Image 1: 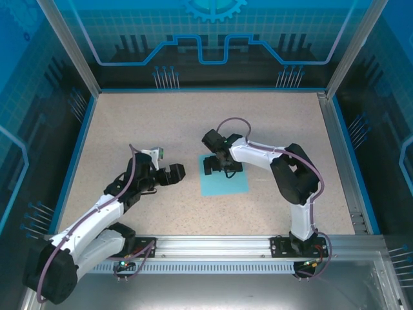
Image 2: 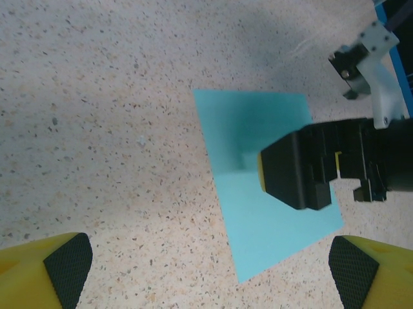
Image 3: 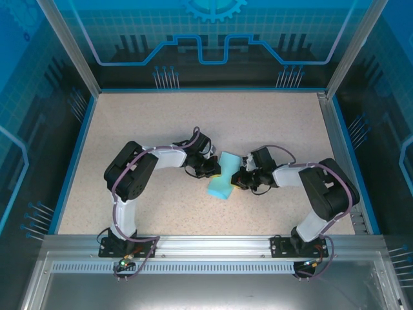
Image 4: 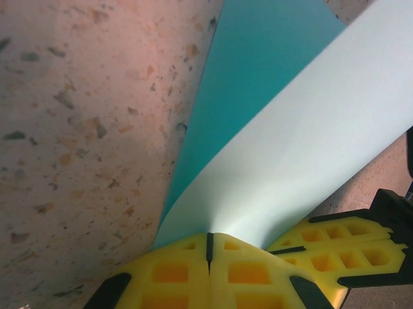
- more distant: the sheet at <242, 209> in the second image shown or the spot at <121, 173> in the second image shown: the sheet at <242, 209> in the second image shown
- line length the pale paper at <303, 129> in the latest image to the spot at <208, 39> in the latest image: 62 millimetres
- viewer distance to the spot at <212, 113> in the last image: 72 millimetres
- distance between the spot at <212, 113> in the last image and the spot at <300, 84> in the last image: 40 millimetres
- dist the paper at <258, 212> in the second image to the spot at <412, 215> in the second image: 379 millimetres
